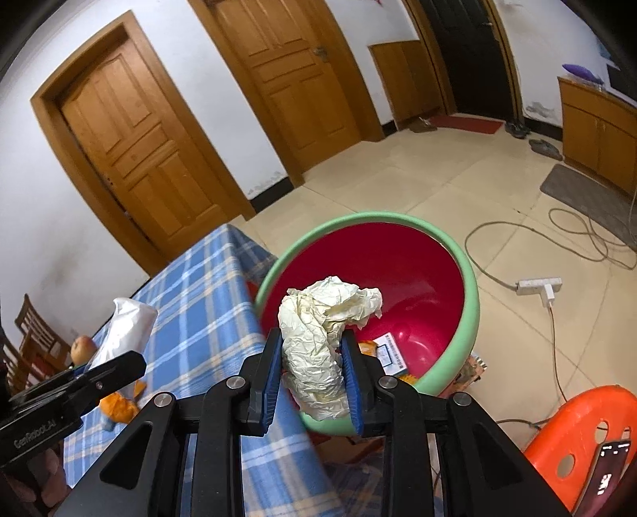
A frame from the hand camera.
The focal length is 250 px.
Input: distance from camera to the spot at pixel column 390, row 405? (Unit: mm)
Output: The spot at pixel column 390, row 405 sits about 70 mm away.
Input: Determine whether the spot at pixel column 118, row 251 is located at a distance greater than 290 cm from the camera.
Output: no
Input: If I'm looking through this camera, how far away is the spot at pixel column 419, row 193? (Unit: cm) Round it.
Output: About 119 cm from the camera.
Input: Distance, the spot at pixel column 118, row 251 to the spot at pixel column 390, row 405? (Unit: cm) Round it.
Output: Just about 203 cm.
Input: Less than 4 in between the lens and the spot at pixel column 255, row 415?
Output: yes
